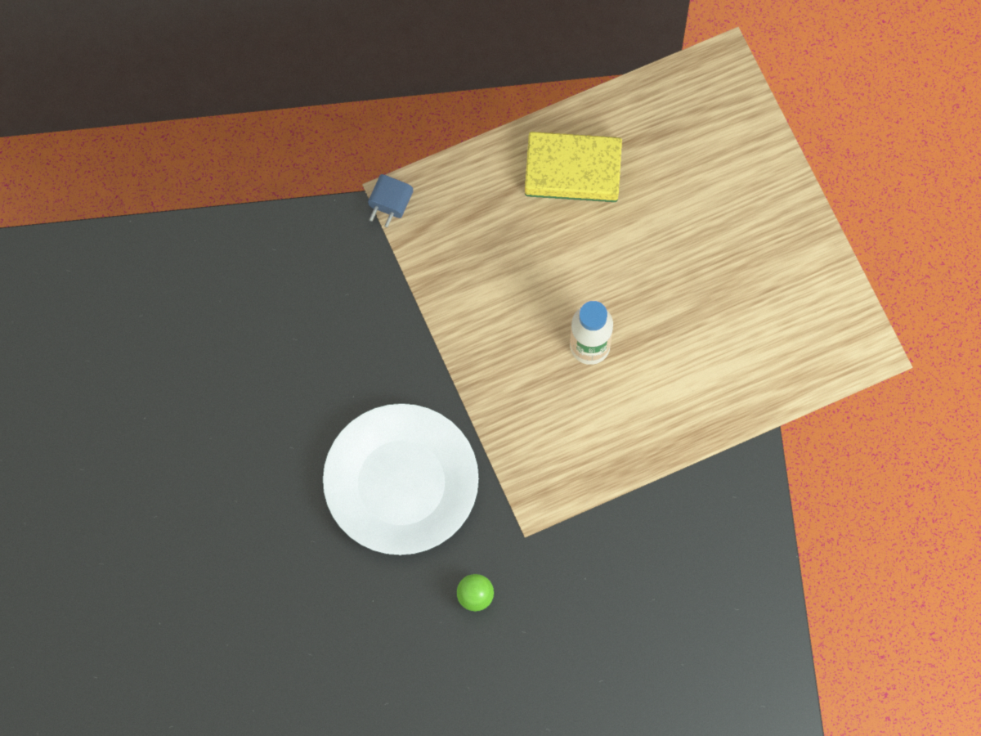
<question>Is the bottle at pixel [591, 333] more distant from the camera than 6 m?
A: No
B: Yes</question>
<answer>A</answer>
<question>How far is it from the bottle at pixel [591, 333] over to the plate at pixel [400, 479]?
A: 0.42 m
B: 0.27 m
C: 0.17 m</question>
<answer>B</answer>
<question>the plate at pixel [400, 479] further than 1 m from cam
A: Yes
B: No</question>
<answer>A</answer>
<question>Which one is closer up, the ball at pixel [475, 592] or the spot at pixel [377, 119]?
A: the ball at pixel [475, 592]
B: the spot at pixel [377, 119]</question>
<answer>A</answer>
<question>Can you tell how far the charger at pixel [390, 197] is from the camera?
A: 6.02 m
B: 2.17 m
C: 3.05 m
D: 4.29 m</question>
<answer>C</answer>
